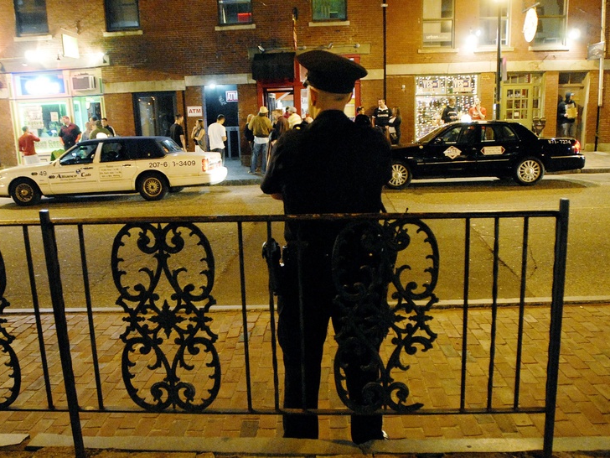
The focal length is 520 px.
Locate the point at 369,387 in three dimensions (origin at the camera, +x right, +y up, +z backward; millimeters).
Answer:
(337, -825, -2721)

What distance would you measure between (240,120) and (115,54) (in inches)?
212

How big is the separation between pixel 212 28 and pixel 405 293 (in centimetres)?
1912

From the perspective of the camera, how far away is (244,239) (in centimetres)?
833

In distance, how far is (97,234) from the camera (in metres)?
9.12

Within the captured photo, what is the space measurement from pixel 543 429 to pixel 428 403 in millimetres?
682

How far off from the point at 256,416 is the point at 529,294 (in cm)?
355

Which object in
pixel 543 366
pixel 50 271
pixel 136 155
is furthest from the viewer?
pixel 136 155

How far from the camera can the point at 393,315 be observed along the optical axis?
2.63m

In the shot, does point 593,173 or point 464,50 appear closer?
point 593,173

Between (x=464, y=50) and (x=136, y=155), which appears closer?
(x=136, y=155)

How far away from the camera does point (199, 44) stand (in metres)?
19.7

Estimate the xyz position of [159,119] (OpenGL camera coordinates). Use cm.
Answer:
(-574, 432, -2058)

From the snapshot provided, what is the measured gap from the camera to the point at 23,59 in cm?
2010

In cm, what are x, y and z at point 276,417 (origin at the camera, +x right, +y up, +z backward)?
(-18, -121, -335)

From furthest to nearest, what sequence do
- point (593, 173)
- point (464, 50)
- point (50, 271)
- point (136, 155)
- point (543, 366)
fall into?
point (464, 50) > point (593, 173) > point (136, 155) > point (543, 366) > point (50, 271)

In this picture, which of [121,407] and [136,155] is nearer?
[121,407]

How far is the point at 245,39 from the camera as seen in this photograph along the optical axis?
1955 cm

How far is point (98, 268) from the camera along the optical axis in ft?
23.3

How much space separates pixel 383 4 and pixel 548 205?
1180cm

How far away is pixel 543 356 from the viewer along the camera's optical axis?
13.2 ft

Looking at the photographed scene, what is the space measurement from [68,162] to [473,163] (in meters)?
10.1

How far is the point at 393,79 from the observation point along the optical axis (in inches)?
773
